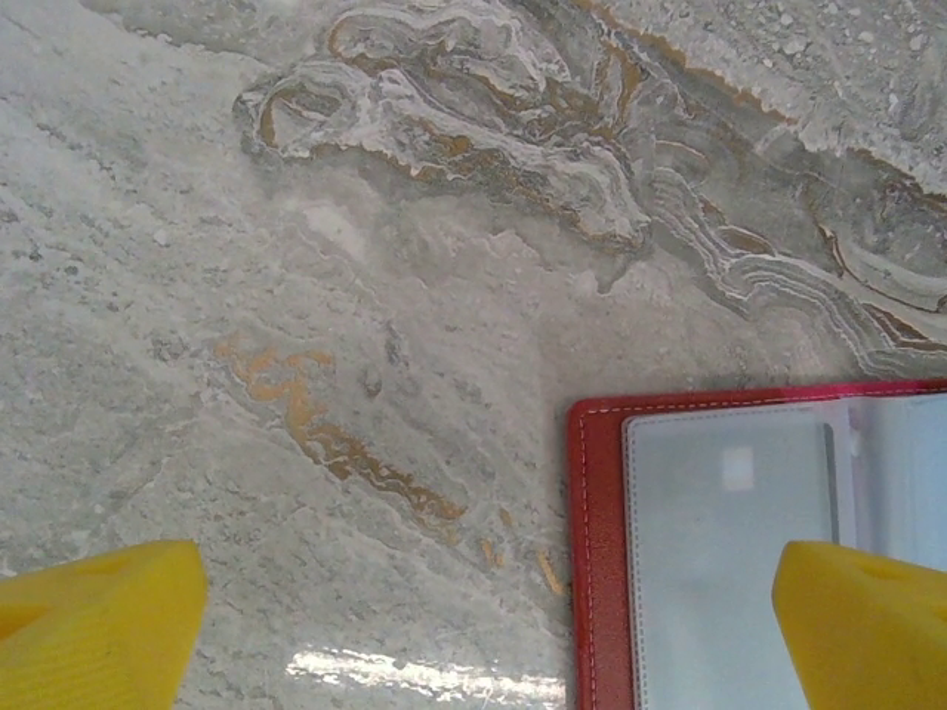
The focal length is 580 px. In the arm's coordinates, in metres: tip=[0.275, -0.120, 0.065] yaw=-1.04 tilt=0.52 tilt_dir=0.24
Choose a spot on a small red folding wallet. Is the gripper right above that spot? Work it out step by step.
Small red folding wallet: pixel (613, 681)
Spot straight below the gripper: (455, 506)
Offset right in the image ≈ 0.041 m
Offset up in the image ≈ -0.045 m
Image right, in the arm's axes = (cos(yaw), sin(yaw)) = (cos(-1.04), sin(-1.04)) = (0.506, -0.862)
Image up, in the arm's axes = (-sin(yaw), cos(yaw)) = (0.862, 0.506)
Move = offset right × image right + offset up × image up = 0.041 × (0.506, -0.862) + (-0.045) × (0.862, 0.506) = (-0.018, -0.058) m
Goal = tip + move = (0.275, -0.120) + (-0.018, -0.058) = (0.257, -0.178) m
Distance to move = √((-0.018)² + (-0.058)²) = 0.061 m
Lined up (within 0.02 m)? 0.061 ≥ 0.02, so no
